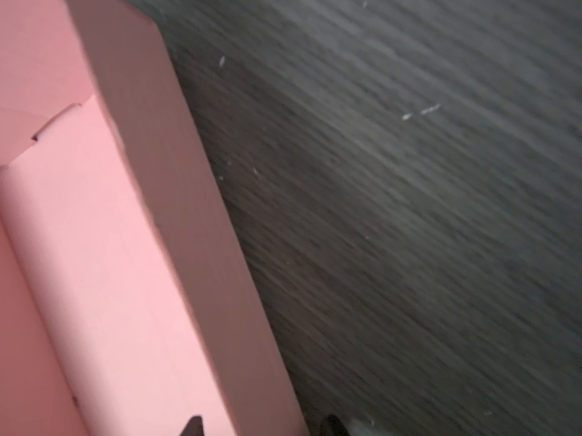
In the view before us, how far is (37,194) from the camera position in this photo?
0.383ft

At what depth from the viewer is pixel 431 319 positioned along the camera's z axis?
9.2cm

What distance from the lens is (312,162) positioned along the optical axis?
96 mm

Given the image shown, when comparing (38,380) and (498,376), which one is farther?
(38,380)

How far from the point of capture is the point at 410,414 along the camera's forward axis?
3.75 inches

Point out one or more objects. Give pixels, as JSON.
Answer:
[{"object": "wall", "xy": [204, 256]}]

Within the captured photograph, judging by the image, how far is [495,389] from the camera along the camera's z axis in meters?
0.090

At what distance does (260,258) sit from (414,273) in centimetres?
4.5

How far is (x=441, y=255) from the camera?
0.091 metres

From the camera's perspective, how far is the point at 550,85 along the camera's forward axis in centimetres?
8.3

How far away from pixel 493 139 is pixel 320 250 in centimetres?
5.1

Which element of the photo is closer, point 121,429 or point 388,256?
point 388,256

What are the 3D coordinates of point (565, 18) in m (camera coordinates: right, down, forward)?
(0.061, -0.041, 0.082)

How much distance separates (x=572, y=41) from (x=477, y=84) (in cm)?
1.9

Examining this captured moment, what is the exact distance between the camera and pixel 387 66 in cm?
9.0

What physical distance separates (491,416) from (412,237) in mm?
52

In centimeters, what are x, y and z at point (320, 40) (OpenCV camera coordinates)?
(0.7, -4.5, 9.3)
